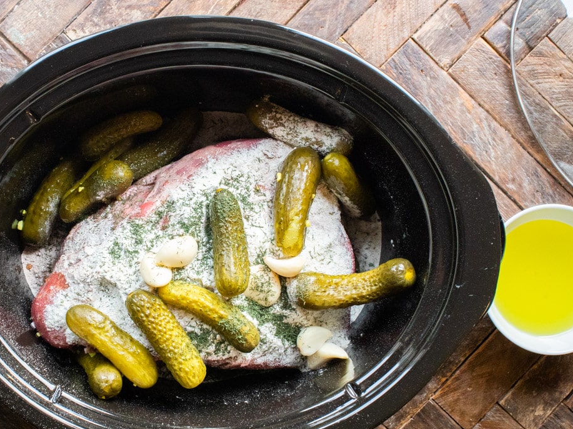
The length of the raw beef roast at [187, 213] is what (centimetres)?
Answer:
Around 19.9 cm long.
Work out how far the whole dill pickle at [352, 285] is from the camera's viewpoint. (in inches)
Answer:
17.9 in from the camera.
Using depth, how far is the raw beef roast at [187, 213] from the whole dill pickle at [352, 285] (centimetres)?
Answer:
I'd say 11.5 cm.
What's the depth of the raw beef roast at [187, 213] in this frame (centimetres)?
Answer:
I'd estimate 47.6 cm.
